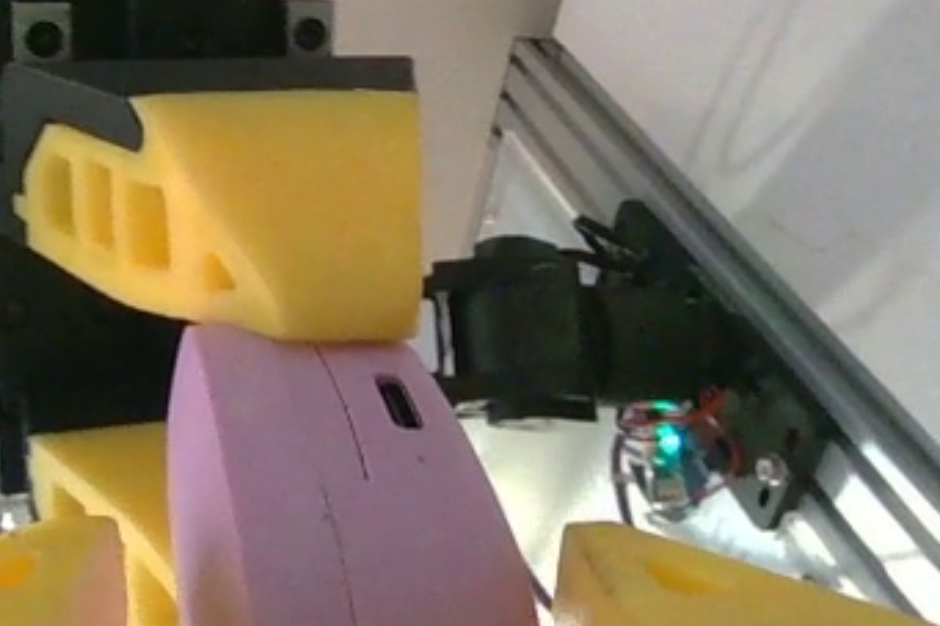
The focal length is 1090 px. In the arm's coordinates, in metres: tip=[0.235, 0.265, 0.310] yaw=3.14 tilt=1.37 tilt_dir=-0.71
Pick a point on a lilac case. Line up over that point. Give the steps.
Lilac case: pixel (345, 621)
Spot straight below the gripper: (340, 566)
Gap right in the picture ≈ 0.008 m
Gap up in the picture ≈ -0.004 m
Picture right, in the arm's axes = (cos(yaw), sin(yaw)) = (cos(3.14), sin(3.14)) = (-1.000, 0.002)
Picture up, in the arm's axes = (-sin(yaw), cos(yaw)) = (-0.002, -1.000)
Move = gap right × picture right + gap up × picture up = 0.008 × (-1.000, 0.002) + (-0.004) × (-0.002, -1.000) = (-0.008, 0.004) m
Target = tip + move = (0.235, 0.265) + (-0.008, 0.004) = (0.227, 0.269) m
Distance to move = √((-0.008)² + 0.004²) = 0.009 m
Lined up before the move (within 0.02 m)? 0.009 < 0.02, so yes
